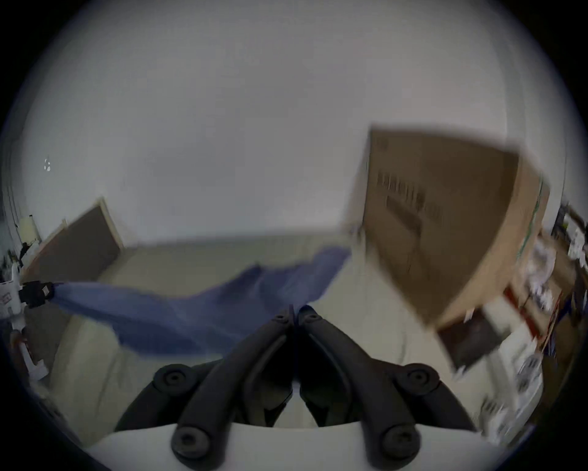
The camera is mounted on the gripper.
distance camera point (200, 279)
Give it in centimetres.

54 centimetres

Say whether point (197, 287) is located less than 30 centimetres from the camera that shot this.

nope

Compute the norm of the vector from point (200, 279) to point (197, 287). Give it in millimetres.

38 millimetres

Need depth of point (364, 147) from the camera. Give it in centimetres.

63 centimetres

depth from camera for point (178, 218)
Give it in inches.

30 inches

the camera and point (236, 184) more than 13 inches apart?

yep

